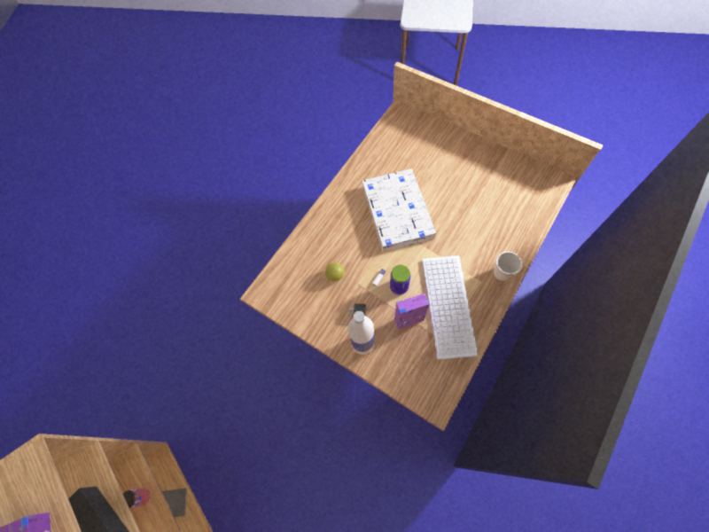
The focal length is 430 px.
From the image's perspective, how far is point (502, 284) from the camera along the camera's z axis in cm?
148.4

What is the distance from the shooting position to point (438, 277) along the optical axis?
148.7cm

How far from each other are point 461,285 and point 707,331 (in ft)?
5.59

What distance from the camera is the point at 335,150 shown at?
9.389ft

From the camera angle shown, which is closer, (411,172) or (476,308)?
(476,308)

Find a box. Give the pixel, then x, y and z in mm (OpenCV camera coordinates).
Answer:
[411, 310], at (173, 135, 1290)

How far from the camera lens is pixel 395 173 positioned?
64.53 inches

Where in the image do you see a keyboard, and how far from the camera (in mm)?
[448, 309], 1439 mm

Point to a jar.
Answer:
[400,279]

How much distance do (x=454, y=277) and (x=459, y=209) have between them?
0.948 ft

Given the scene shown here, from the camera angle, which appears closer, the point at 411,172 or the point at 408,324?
the point at 408,324

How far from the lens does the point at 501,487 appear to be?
2004 millimetres

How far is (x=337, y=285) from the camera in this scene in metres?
1.52

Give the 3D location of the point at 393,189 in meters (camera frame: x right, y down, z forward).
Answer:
(0.146, -0.289, 1.610)

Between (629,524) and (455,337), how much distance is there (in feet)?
4.58

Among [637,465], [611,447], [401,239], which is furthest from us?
[637,465]

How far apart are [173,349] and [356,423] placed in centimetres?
108.7

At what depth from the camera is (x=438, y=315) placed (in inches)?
56.39

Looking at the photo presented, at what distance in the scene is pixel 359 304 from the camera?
1.44 meters

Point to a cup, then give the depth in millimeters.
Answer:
(507, 265), 1495 millimeters

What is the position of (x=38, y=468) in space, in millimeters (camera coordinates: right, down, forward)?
(-971, 622, 1311)
